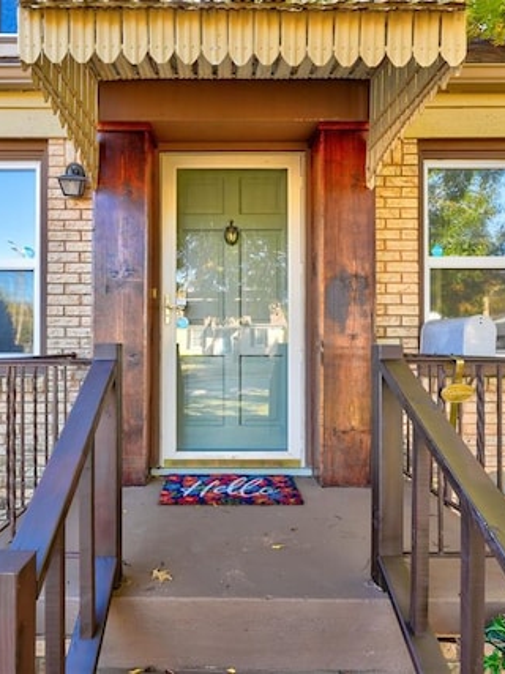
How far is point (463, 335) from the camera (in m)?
2.86
